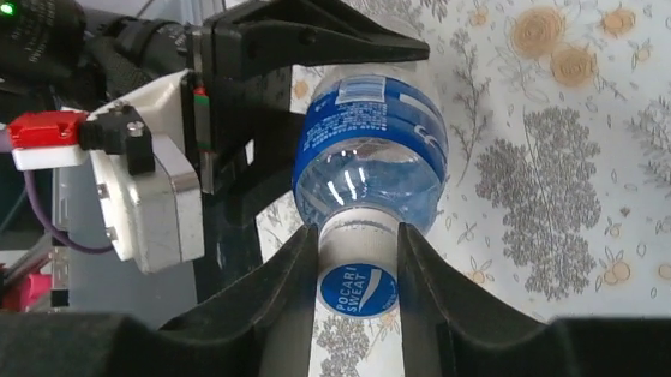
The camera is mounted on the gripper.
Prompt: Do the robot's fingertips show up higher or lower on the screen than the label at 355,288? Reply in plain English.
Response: In the picture, the robot's fingertips appear higher than the label at 355,288.

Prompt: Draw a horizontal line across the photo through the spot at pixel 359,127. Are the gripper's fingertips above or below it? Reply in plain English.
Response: In the photo, the gripper's fingertips are below the spot at pixel 359,127.

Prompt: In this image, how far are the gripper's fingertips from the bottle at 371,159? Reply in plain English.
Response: 35 mm, roughly.

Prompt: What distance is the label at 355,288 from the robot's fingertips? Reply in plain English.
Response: 18 mm from the fingertips.

